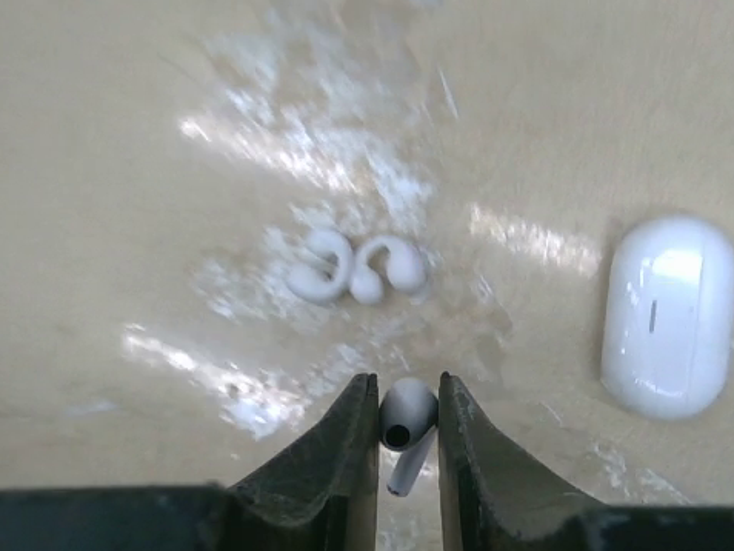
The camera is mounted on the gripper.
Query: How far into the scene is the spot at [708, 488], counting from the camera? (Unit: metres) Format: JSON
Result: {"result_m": 0.199}
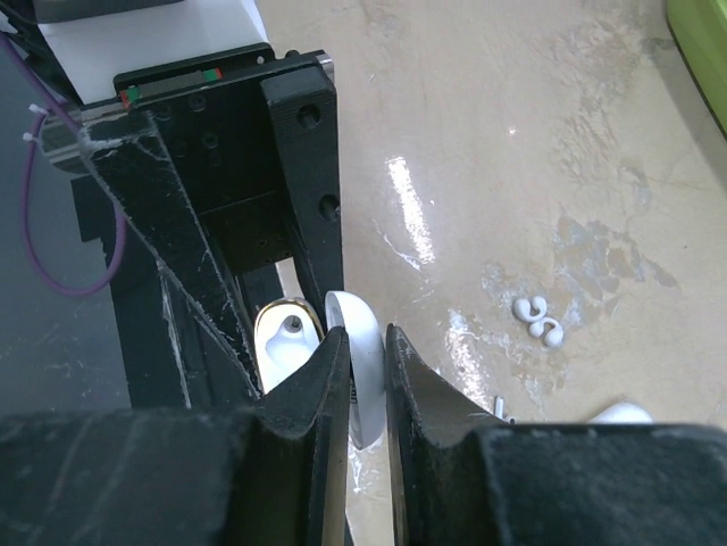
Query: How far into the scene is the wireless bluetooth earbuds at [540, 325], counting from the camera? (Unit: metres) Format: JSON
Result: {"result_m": 0.379}
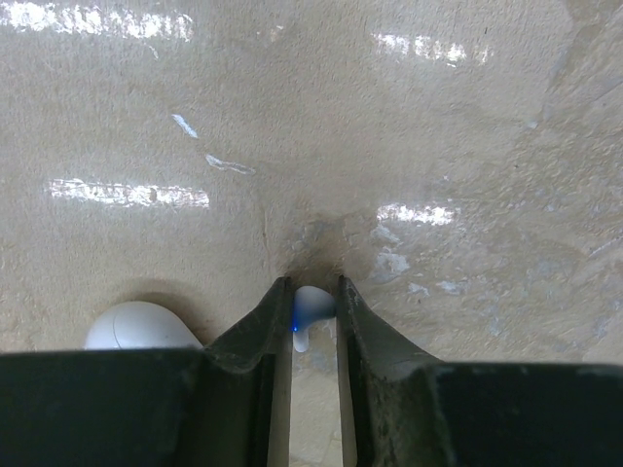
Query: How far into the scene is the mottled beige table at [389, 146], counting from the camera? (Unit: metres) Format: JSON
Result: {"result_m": 0.129}
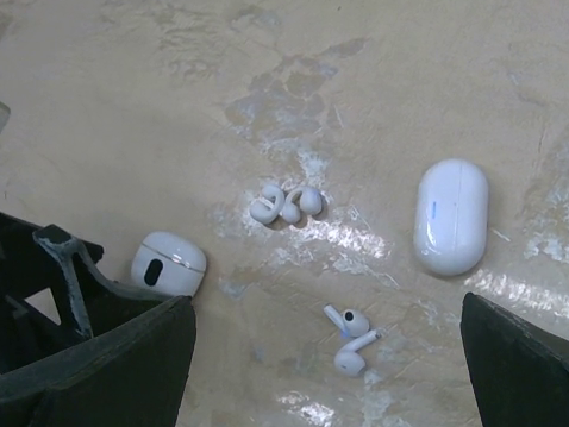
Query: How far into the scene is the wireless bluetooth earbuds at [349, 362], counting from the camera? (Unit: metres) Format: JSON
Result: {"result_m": 0.263}
